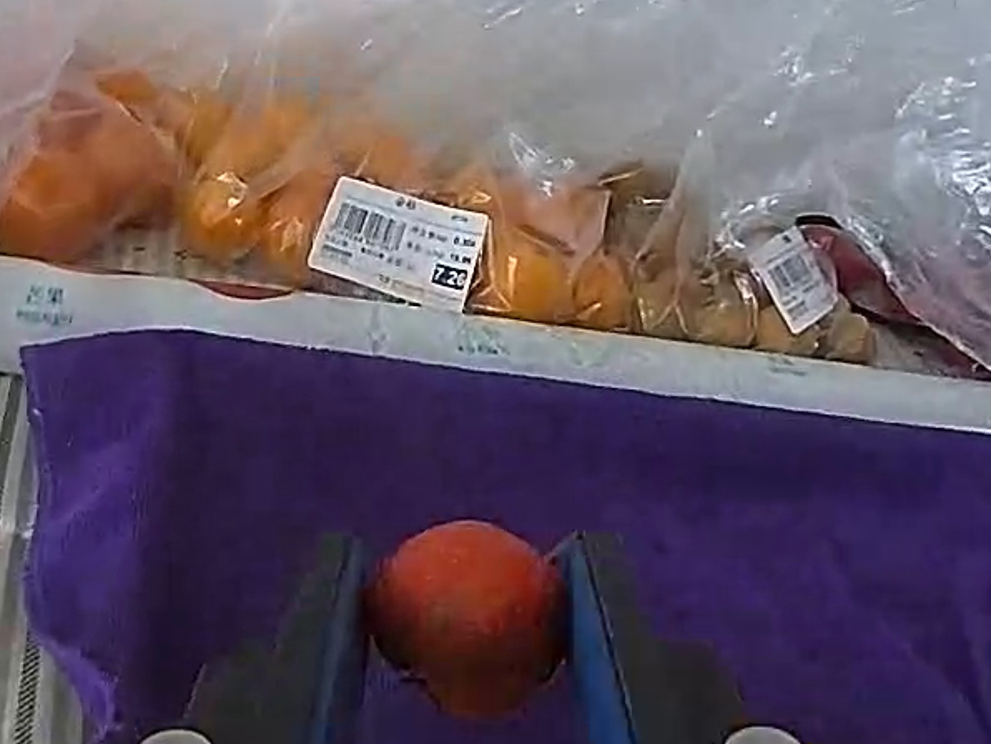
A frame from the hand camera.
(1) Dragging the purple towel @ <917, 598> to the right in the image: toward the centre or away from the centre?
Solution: Away from the centre.
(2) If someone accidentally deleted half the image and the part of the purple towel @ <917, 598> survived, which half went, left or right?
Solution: Left.
